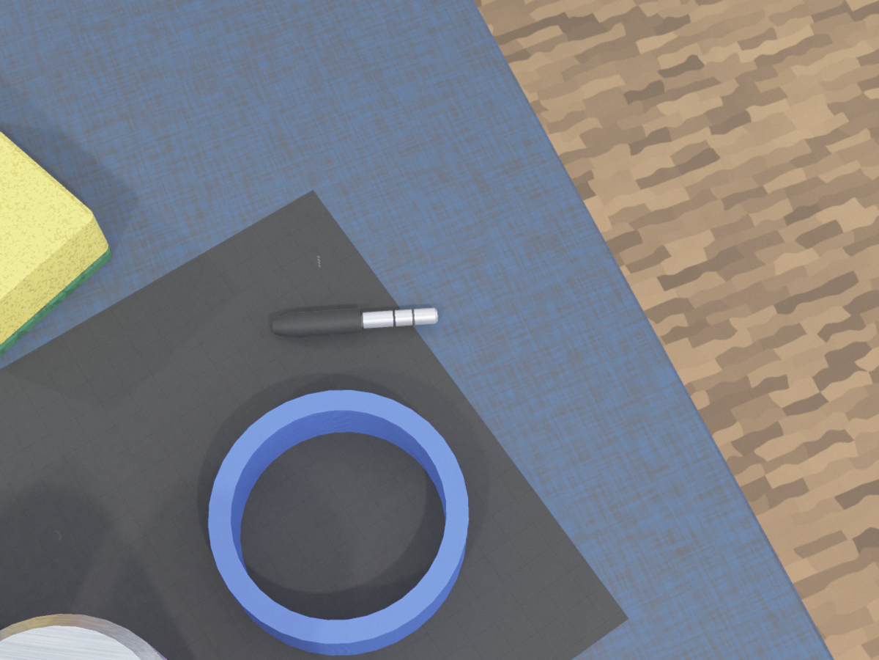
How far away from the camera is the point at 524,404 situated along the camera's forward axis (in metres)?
0.48

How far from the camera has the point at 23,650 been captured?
1.098 feet

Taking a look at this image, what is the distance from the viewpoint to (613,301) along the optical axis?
1.641ft

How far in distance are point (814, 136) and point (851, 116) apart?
0.05 meters

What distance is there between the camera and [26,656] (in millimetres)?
334

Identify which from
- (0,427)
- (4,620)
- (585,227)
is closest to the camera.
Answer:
(4,620)

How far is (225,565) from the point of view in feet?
1.41

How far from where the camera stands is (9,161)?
1.587 feet

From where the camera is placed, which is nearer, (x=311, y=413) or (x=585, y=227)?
(x=311, y=413)

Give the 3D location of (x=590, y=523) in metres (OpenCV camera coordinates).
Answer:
(0.056, 0.072, 0.463)

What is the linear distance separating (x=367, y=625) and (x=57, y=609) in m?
0.12

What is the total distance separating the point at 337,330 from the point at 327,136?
9.4 cm

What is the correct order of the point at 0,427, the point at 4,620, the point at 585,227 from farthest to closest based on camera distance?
the point at 585,227
the point at 0,427
the point at 4,620

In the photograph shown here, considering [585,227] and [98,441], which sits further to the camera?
[585,227]

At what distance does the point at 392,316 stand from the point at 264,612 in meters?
0.13

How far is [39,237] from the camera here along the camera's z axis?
0.47 meters

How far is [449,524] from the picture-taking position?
17.22 inches

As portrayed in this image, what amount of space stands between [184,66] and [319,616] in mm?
248

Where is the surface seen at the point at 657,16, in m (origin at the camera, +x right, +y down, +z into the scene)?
(0.250, -0.359, 1.428)

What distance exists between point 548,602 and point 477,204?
0.546 feet

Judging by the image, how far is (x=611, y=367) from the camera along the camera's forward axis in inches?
19.23

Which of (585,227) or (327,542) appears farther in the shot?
(585,227)

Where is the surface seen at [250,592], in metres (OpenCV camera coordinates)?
(-0.065, 0.090, 0.427)
